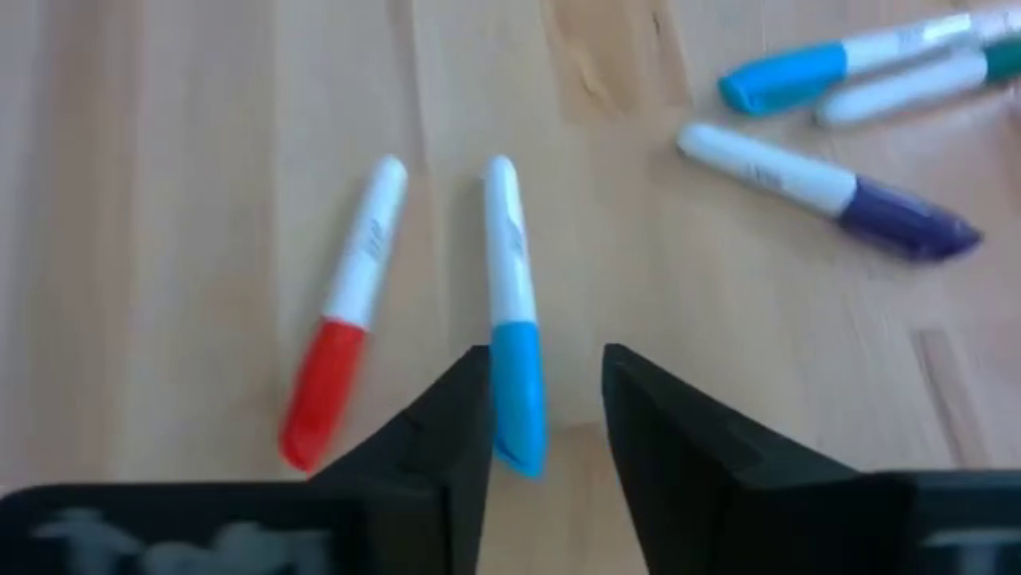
**Question:** If pixels are streamed from the bottom row upward, does the purple-capped marker @ (838,190) arrive after the blue-capped marker @ (511,312)?
1: yes
2: no
**Answer:** 1: yes

**Question:** Rotate the picture 90 degrees clockwise. Does the blue-capped marker @ (511,312) end up above or below the purple-capped marker @ (838,190)?
1: below
2: above
**Answer:** 2: above

**Question:** Would the horizontal pixel coordinate of the centre be larger than that of the red-capped marker @ (340,320)?
1: yes
2: no
**Answer:** 1: yes

**Question:** To guide a person at the camera from the purple-capped marker @ (838,190) to the blue-capped marker @ (511,312), do I say go right or left?
1: left
2: right
**Answer:** 1: left

**Question:** In image coordinates where y increases downward, which object has the smaller y value: the red-capped marker @ (340,320) or the purple-capped marker @ (838,190)?
1: the red-capped marker
2: the purple-capped marker
**Answer:** 2: the purple-capped marker

